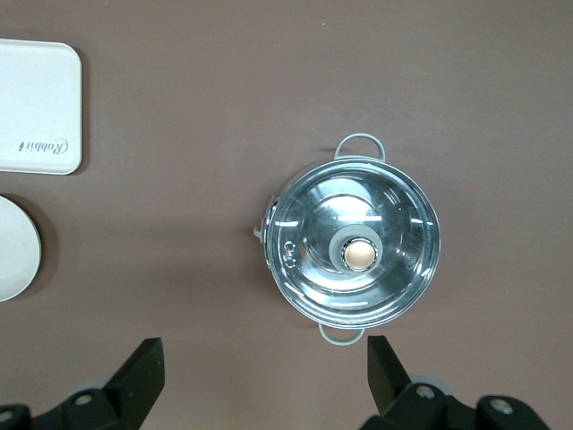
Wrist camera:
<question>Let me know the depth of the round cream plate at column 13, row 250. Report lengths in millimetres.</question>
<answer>622</answer>
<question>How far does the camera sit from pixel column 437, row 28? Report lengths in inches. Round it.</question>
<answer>22</answer>
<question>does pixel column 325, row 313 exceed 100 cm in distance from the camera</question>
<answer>No</answer>
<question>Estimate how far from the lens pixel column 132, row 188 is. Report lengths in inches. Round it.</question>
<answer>24</answer>
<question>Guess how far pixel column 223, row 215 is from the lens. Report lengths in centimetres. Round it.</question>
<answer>61</answer>
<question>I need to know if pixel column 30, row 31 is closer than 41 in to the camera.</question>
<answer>Yes</answer>
